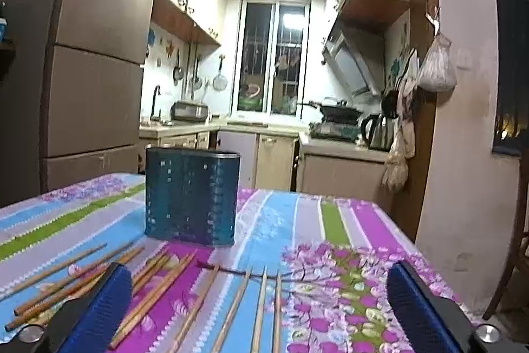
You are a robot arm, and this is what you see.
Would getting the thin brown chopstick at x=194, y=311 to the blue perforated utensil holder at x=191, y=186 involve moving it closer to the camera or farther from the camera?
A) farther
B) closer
A
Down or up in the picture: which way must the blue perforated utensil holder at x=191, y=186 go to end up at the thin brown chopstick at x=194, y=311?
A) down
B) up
A
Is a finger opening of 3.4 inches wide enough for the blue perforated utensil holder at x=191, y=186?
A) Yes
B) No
B
